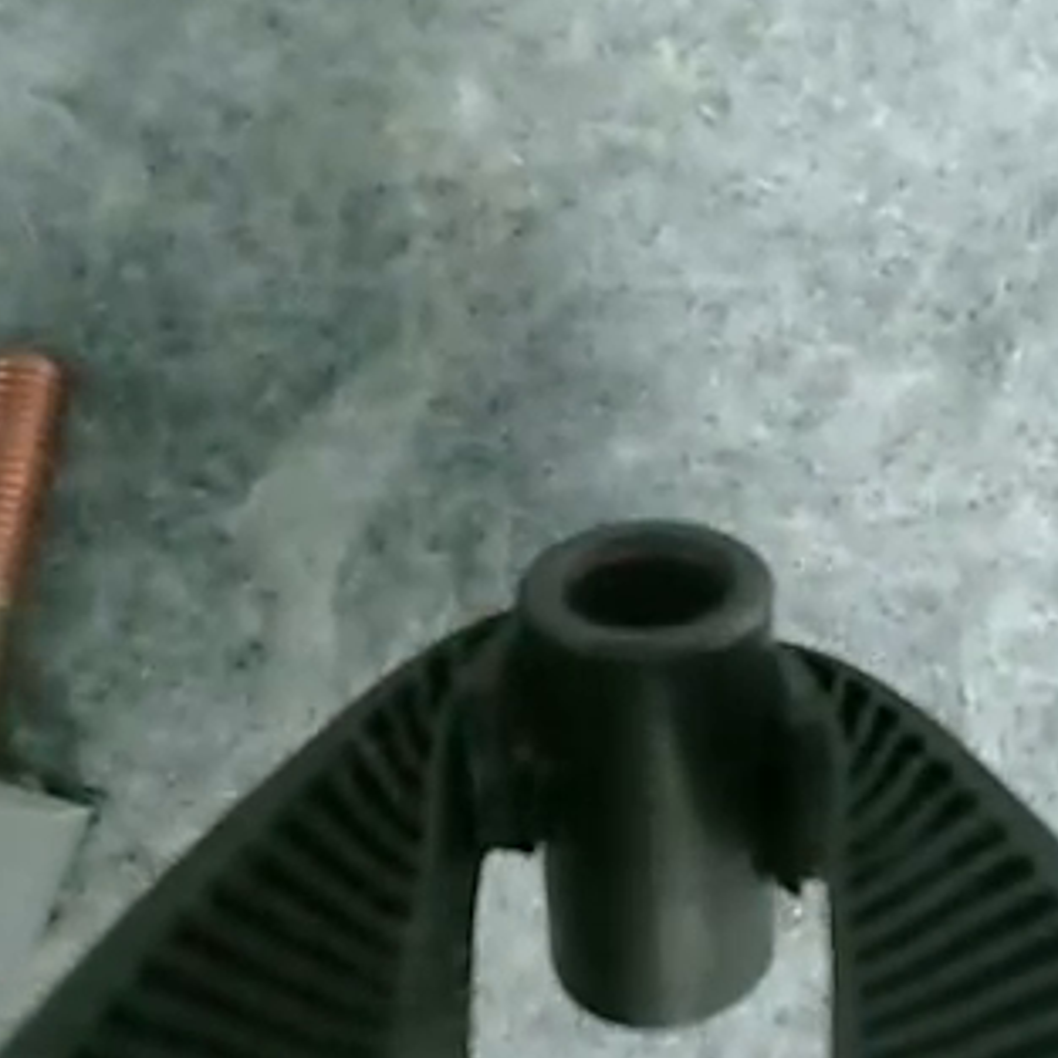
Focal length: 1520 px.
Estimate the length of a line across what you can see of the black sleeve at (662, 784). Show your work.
Actual size ≈ 4.0 cm
Edges: (567, 542), (744, 992)
Size in pixels = √((744 − 567)² + (992 − 542)²) = 484 px
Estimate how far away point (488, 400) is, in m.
0.182
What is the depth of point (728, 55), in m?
0.194
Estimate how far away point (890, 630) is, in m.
0.181
